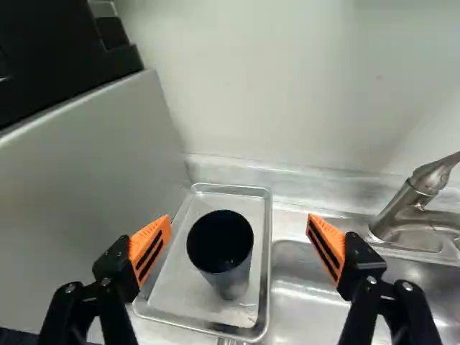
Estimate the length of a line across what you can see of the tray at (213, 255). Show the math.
True span ≈ 32.1 cm
Edge pixels: (196, 331), (230, 185)
Apparent span = √((230 - 196)² + (331 - 185)²) = 150 px
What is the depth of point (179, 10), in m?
0.287
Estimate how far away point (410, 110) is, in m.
0.310
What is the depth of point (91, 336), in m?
0.232
